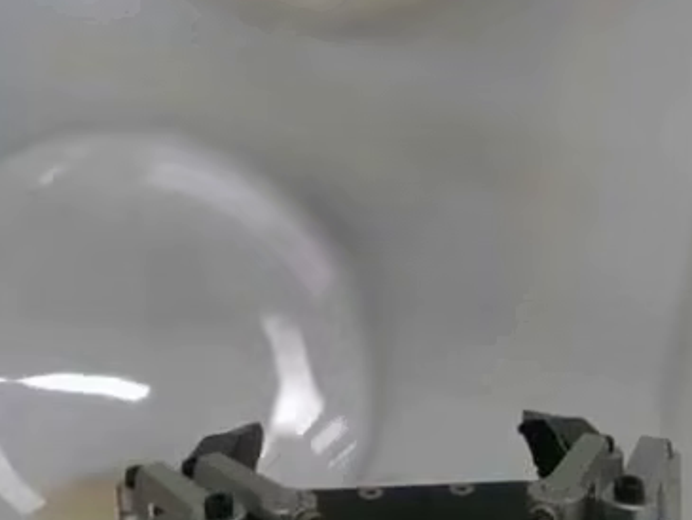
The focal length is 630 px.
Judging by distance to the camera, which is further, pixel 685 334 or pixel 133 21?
pixel 685 334

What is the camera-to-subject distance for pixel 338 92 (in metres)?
0.454

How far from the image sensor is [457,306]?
1.517 feet

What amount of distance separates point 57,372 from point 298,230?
0.185 metres

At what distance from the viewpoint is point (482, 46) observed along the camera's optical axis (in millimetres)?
472

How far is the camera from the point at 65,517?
412 millimetres

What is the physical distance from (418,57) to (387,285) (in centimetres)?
16.9

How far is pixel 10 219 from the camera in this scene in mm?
405

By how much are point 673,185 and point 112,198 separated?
0.421 m

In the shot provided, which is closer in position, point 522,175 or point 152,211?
point 152,211

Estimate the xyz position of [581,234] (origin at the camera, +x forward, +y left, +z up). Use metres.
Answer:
(0.479, -0.182, 0.020)

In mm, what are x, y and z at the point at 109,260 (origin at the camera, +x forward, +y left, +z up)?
(418, 157, -1)

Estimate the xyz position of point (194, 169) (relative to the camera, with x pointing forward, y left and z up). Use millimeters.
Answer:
(426, 102, 60)

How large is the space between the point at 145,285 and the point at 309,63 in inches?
7.61

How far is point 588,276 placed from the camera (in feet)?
1.570

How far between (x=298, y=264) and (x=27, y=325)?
0.181m

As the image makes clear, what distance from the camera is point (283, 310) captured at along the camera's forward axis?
1.414 feet

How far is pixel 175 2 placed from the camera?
43.9 cm

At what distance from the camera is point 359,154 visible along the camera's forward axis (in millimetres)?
455

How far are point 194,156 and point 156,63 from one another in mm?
69
